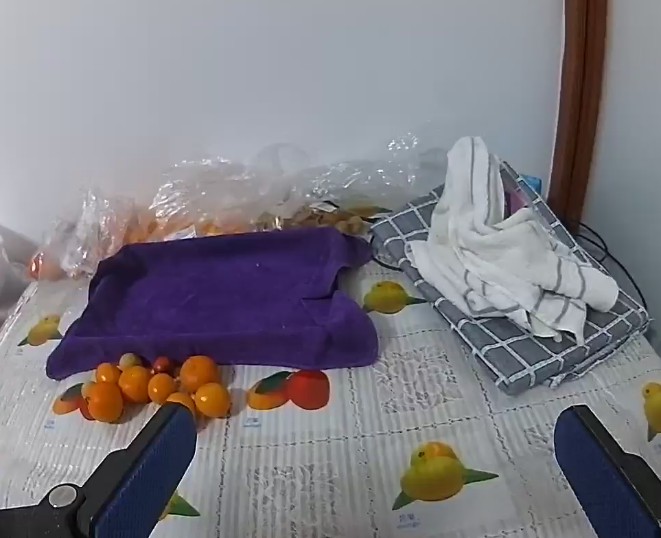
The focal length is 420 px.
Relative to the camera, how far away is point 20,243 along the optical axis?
0.732 metres

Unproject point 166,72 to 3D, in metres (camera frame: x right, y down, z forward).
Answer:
(-0.262, -0.305, 0.577)

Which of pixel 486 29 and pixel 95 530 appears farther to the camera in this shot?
pixel 486 29

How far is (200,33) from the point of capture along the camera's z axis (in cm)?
54.6

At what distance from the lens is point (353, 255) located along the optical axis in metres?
0.563

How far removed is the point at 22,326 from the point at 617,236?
0.937m

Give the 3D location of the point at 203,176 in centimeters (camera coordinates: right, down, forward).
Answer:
(-19.7, -14.1, 62.1)

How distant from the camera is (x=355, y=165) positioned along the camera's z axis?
55.4 cm

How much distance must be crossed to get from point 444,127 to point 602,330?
40.5cm

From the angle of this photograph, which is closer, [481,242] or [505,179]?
[481,242]

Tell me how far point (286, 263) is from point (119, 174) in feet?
1.185

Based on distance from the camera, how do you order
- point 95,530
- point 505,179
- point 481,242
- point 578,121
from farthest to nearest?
point 578,121
point 505,179
point 481,242
point 95,530

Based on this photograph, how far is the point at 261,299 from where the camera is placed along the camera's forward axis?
1.695ft

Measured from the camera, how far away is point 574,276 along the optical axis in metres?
0.399

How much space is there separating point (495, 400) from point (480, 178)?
0.246m

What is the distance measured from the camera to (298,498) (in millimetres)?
303

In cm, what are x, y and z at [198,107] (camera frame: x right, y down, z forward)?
(-21.3, -25.3, 61.2)

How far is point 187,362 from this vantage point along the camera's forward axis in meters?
0.406

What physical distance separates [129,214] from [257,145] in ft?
0.774

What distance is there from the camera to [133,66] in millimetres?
566

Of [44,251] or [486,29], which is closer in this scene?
[486,29]

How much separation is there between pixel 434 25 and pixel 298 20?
0.200 metres

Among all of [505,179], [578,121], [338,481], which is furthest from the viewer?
[578,121]
